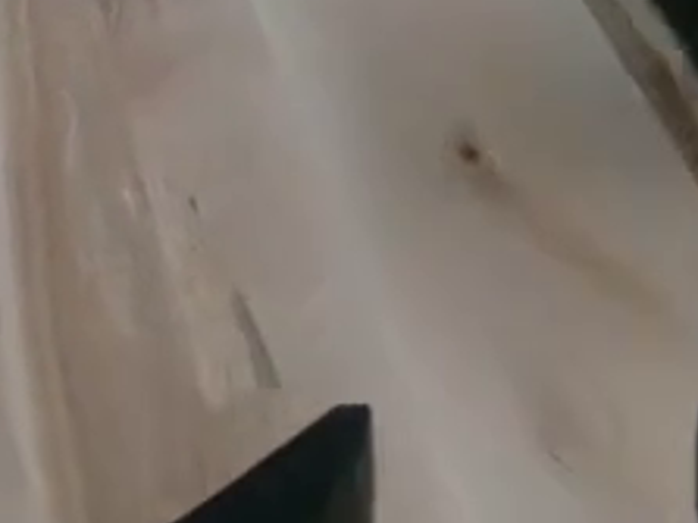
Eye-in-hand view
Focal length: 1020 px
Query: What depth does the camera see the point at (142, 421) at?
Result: 23.9cm.
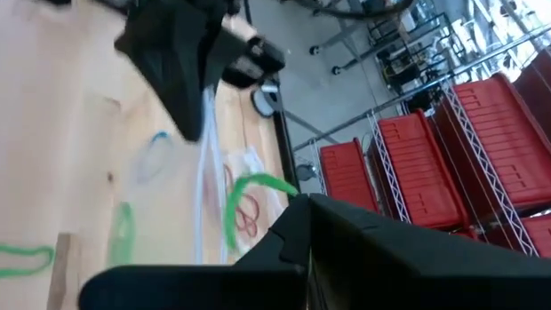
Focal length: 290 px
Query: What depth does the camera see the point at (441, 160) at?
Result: 123.4cm.
